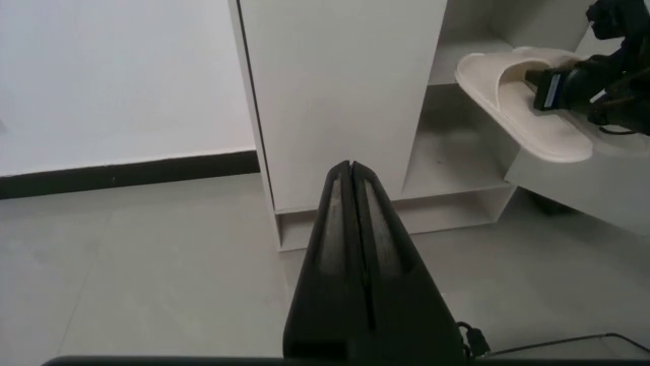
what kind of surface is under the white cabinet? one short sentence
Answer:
It's standing on a smooth, light grey floor.
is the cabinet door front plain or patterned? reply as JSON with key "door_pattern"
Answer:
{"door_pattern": "plain"}
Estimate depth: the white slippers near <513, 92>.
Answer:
Its depth is about 387mm.
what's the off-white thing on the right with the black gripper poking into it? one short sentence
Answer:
It's a slipper.
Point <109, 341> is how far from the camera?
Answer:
About 583mm.
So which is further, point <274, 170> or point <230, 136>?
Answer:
Point <230, 136> is further away.
